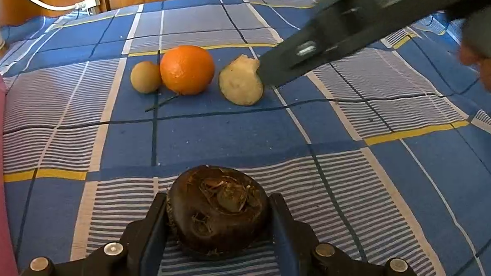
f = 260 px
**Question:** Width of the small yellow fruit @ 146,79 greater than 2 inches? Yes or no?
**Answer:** No.

